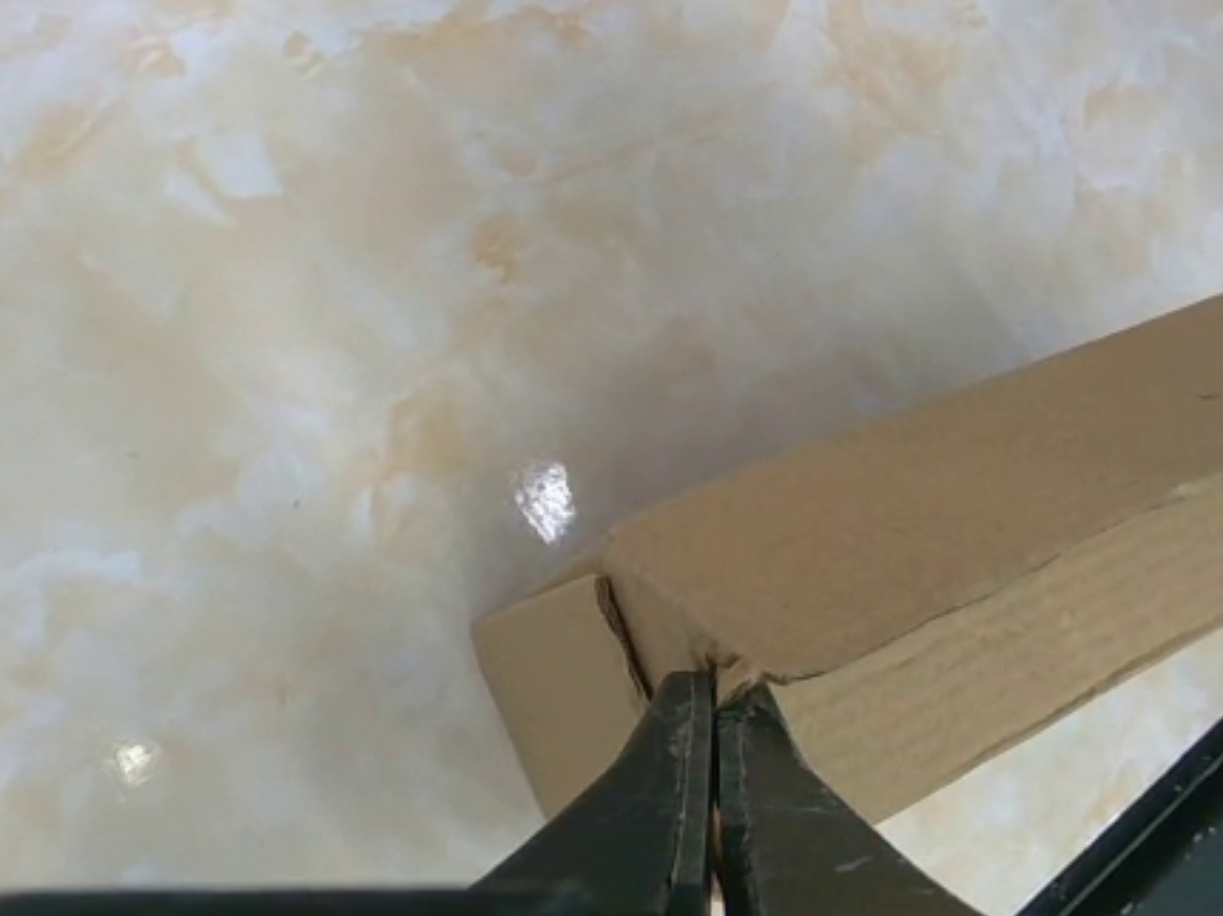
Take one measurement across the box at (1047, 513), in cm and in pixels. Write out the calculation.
True size ≈ 6.2 cm
Endpoints: (993, 378), (1115, 682)
Size in the image = √((1115 - 993)² + (682 - 378)²) = 328 px
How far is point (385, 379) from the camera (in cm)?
23.9
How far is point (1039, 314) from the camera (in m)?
0.317
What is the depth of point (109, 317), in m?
0.218
